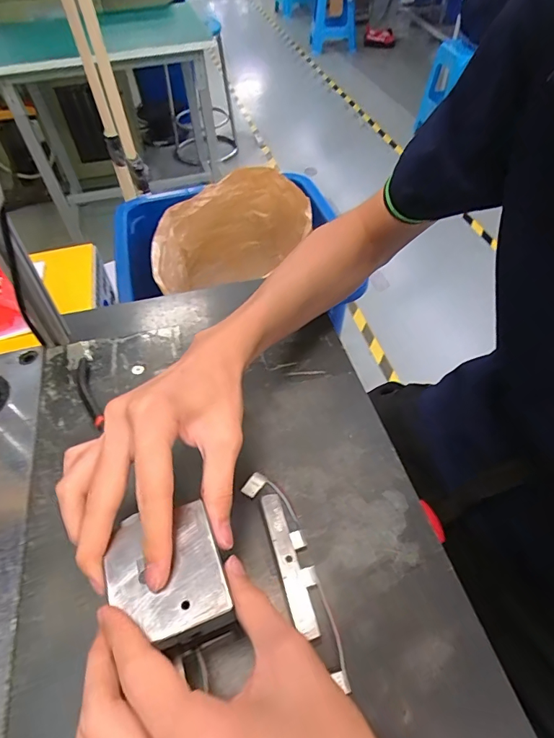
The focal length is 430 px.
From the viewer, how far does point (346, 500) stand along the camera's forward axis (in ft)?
1.108

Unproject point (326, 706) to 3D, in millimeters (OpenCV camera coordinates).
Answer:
(21, 142, 181)

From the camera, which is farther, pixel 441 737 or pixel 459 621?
pixel 459 621

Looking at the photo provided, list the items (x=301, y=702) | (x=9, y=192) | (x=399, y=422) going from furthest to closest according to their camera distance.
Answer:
(x=9, y=192) > (x=399, y=422) > (x=301, y=702)

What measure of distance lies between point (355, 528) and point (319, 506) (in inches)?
1.24

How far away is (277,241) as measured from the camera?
1.111 metres

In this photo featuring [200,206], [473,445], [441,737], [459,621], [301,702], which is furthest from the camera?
[200,206]

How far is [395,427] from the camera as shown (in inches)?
20.98

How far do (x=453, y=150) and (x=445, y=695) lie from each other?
1.241 ft

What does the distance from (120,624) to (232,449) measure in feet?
0.345

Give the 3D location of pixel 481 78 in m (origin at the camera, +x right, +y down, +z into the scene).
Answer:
(0.147, -0.209, 0.308)

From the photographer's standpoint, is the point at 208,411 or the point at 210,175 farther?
the point at 210,175

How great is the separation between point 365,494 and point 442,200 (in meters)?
0.253

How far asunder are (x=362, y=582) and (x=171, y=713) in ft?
0.565

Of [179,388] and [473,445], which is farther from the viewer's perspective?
[473,445]

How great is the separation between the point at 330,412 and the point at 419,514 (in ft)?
0.364

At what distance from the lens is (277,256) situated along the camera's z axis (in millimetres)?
1144

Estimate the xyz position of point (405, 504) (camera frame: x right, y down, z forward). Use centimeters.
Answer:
(10.0, 10.6, 33.3)

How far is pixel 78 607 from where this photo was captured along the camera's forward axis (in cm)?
28.9

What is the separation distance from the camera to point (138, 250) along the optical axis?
1052 millimetres

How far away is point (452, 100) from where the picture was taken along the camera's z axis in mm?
336

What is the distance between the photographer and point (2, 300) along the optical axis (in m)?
0.498

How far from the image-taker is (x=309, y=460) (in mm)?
357
